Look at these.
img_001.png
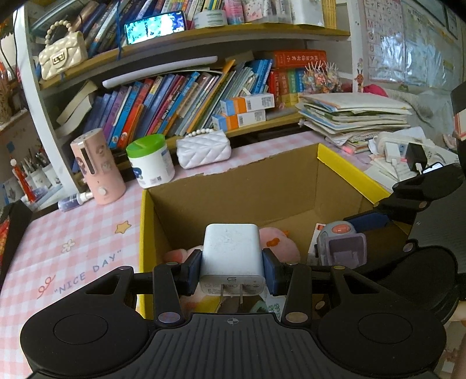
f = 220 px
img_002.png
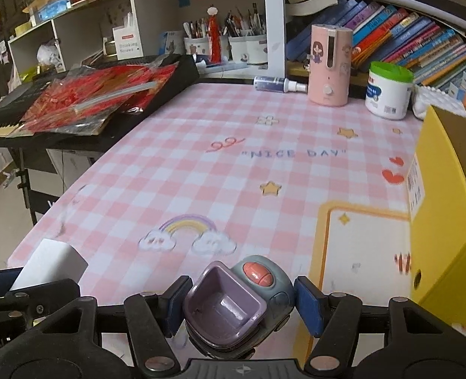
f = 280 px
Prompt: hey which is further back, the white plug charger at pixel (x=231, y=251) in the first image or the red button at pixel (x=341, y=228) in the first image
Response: The red button.

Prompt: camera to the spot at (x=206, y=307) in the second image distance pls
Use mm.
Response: 112 mm.

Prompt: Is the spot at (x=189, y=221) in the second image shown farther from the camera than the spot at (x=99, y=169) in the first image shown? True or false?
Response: False.

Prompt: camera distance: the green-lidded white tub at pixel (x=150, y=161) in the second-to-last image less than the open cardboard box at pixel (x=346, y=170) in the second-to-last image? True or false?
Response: False.

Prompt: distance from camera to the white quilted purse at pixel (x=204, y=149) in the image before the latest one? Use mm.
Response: 478 mm.

